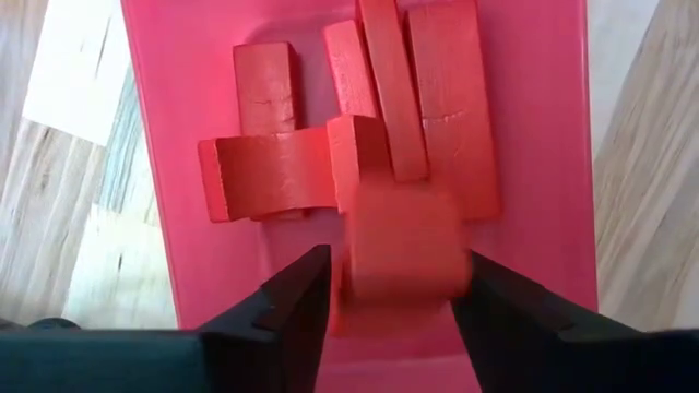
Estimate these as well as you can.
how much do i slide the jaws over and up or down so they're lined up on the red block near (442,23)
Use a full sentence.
Getting the TCP in line with the red block near (442,23) takes 1.0 inches right and 2.9 inches up.
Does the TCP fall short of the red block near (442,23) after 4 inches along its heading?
no
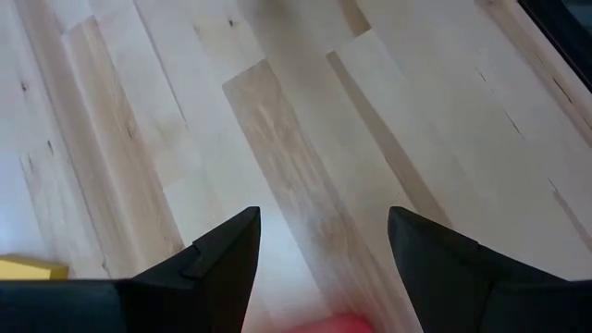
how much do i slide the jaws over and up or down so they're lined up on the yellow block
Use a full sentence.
Getting the TCP in line with the yellow block takes 10.1 inches left and 4.5 inches down.
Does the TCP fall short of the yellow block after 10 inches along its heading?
no
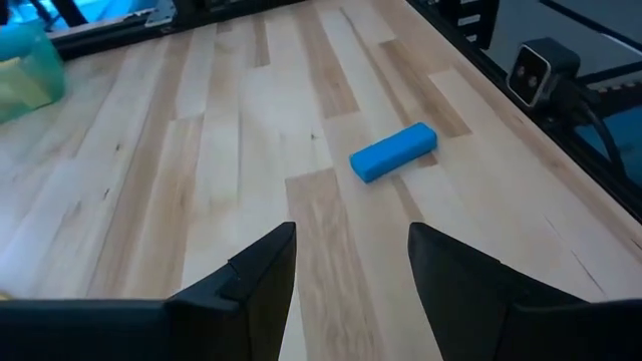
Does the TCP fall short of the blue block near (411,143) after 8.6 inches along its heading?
no
